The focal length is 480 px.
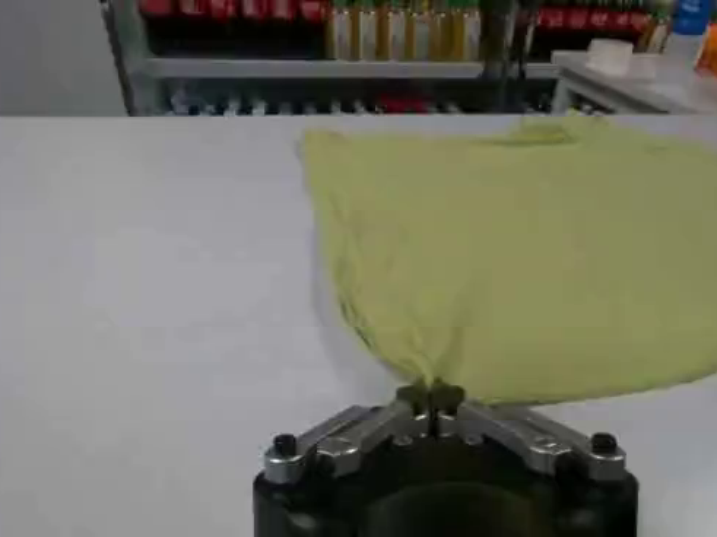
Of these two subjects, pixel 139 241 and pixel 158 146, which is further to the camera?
pixel 158 146

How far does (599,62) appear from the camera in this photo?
1.093m

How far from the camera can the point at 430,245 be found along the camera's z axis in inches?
14.46

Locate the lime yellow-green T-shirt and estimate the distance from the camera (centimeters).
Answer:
[589,248], 37.0 centimeters

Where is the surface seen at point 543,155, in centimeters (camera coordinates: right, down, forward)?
(21.5, -13.1, 54.3)

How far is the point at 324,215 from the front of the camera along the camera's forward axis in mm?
402

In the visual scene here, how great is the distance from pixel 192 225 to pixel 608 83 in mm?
976

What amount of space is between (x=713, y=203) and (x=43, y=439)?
0.557m

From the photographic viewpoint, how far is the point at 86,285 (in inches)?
12.79

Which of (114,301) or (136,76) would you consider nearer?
(114,301)

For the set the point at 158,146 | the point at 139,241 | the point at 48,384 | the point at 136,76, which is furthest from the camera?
the point at 136,76

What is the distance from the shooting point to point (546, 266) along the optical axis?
0.349 metres

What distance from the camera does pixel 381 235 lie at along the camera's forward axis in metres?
0.379

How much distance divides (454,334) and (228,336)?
0.132 m

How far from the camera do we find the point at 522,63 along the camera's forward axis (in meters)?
1.253

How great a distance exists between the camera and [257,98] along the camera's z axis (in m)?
1.429

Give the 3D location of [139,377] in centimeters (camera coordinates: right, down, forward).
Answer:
(-11.2, 5.6, 25.7)

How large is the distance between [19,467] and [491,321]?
245 mm
